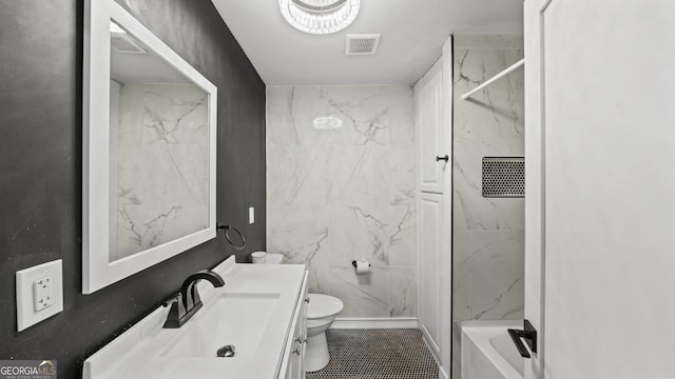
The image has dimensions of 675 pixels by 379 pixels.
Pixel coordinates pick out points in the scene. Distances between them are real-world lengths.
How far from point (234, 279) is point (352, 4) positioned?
61.8 inches

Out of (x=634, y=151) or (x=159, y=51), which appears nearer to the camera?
(x=634, y=151)

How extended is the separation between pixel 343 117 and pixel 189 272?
199 cm

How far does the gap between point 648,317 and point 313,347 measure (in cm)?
215

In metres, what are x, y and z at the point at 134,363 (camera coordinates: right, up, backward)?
(-0.58, -0.50, -0.85)

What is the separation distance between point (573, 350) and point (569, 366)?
5 centimetres

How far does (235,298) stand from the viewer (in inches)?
55.0

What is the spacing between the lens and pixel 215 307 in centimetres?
133

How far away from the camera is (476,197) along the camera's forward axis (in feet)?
6.62

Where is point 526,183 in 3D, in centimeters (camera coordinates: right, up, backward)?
(60, 2, -94)

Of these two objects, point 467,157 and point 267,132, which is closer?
point 467,157

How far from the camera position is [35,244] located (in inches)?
25.4

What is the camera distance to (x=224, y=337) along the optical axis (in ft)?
4.05

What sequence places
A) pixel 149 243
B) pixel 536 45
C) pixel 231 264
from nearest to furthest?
1. pixel 536 45
2. pixel 149 243
3. pixel 231 264

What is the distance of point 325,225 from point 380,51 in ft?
5.24

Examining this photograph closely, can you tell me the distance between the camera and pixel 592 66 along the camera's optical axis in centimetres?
65

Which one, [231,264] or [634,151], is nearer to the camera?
[634,151]

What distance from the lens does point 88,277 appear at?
0.75 metres

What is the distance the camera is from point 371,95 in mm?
2875

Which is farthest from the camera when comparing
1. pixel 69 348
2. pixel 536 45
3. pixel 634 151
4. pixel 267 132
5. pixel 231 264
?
pixel 267 132

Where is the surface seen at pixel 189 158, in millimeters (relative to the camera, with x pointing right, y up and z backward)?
(-671, 141, -1350)

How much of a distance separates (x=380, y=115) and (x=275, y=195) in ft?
4.16

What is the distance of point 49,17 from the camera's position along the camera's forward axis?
26.9 inches
